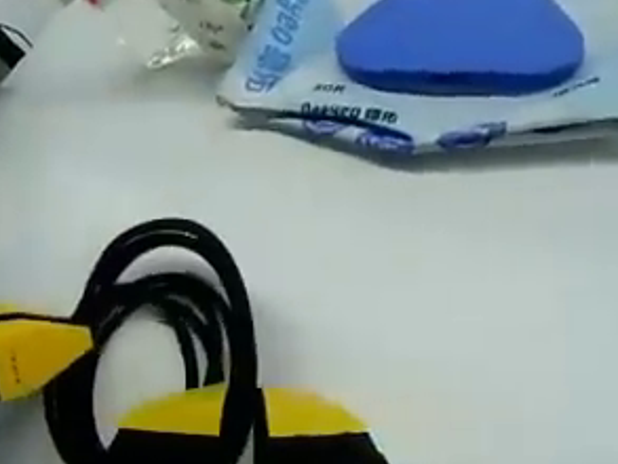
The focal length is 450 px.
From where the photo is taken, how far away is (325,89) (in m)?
0.186

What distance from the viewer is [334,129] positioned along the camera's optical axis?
6.87 inches

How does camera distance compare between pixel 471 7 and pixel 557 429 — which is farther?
pixel 471 7

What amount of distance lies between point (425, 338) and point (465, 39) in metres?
0.119

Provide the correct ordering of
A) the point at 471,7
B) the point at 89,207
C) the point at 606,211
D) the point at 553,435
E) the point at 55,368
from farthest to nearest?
the point at 89,207 → the point at 471,7 → the point at 55,368 → the point at 606,211 → the point at 553,435

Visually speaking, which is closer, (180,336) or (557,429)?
(557,429)

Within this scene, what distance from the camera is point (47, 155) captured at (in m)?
0.289

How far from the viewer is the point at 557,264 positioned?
0.122 m

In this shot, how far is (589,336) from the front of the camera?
0.355ft

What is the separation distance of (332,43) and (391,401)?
0.162 metres

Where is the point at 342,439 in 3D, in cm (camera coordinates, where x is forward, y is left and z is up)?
(8.9, -0.9, -4.5)

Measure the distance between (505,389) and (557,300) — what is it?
30 millimetres

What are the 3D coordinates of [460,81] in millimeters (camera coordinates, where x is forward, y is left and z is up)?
(159, -61, 57)

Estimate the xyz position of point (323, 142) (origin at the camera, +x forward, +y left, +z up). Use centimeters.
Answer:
(18.5, -0.7, 3.8)

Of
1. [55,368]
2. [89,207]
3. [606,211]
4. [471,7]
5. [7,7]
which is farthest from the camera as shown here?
[7,7]

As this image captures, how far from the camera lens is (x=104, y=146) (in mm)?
257

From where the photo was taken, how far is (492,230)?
13.7 centimetres

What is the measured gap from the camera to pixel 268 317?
0.504ft

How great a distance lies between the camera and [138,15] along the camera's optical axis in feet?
0.789

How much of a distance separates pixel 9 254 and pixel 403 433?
0.261m

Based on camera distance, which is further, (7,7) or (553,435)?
(7,7)

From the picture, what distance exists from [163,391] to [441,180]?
0.127m

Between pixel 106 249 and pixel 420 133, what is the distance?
13.6cm
